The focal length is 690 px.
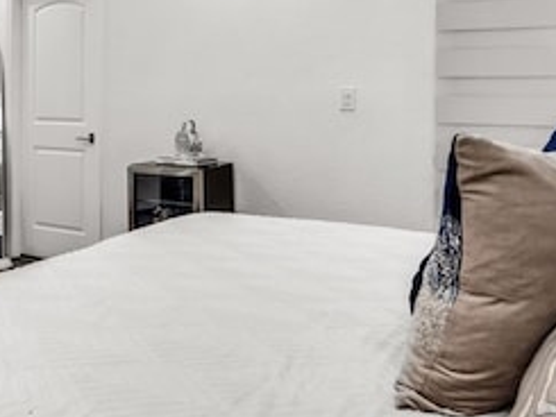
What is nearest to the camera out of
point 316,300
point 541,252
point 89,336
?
point 541,252

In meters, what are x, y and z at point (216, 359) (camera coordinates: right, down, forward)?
(-0.12, 0.27, 1.32)

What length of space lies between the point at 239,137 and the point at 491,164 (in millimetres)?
2798

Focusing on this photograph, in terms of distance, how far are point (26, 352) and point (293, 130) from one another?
2.67 meters

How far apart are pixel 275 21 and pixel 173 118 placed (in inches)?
32.6

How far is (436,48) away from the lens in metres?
3.43

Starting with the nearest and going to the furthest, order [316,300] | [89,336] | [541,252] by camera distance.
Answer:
1. [541,252]
2. [89,336]
3. [316,300]

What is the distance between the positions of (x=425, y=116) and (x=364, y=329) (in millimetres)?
2135

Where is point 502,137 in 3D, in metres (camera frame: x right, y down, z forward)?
(0.96, -0.34, 3.41)

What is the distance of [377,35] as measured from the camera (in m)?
3.52

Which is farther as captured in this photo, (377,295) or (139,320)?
(377,295)

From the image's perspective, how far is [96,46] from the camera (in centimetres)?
417

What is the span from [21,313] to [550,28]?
8.78 ft

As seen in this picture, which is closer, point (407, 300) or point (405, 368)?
point (405, 368)

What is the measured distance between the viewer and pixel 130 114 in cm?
413

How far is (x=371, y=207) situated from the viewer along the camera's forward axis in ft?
12.0

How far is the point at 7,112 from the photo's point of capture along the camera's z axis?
4435 mm

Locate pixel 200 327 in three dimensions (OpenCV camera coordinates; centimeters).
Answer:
(-17, 24, 148)

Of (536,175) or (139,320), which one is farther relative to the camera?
(139,320)

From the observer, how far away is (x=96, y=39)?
416 cm

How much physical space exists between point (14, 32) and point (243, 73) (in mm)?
1746

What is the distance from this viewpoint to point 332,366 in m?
1.34

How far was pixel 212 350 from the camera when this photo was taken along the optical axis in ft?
4.47
